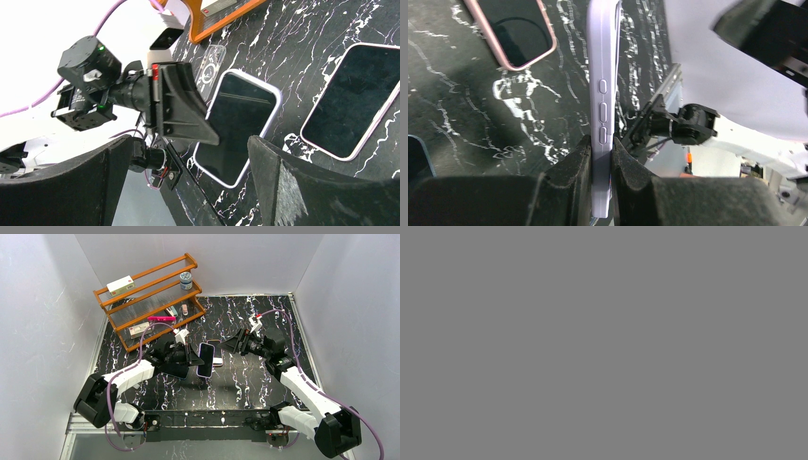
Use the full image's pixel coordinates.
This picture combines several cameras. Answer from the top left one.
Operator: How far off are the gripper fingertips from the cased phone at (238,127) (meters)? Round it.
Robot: 0.11 metres
